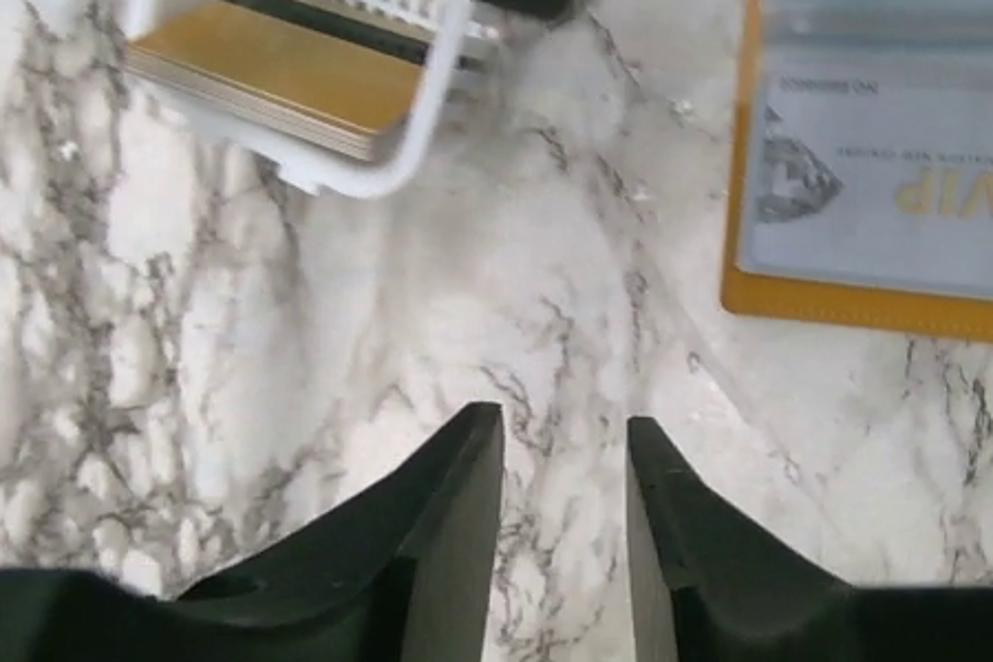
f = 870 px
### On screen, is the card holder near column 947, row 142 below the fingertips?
no

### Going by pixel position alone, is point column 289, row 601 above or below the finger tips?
below

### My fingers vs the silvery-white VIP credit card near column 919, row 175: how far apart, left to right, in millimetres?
92 mm right

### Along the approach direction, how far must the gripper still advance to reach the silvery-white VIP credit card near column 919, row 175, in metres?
0.094 m

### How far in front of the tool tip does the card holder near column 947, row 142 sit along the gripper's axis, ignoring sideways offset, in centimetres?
9.9 cm

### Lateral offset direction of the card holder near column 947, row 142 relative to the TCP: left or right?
right

